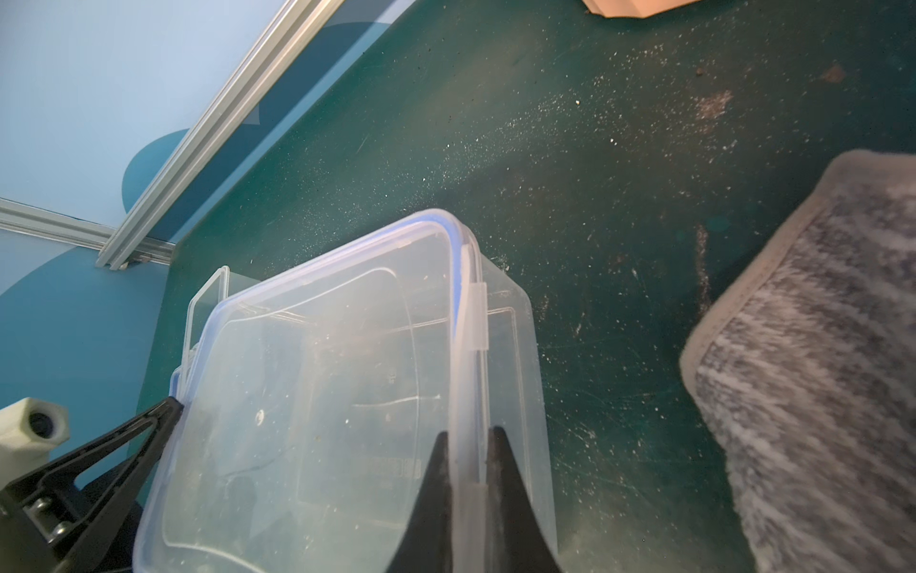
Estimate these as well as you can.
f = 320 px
(1) If I want the fingers aimed exactly at the grey striped cloth @ 817,357, how do I shift them without going forward? [cm]
Solution: right 11, up 2
(2) Does the TCP fall short of the grey striped cloth @ 817,357 after 3 cm along its heading?
Solution: no
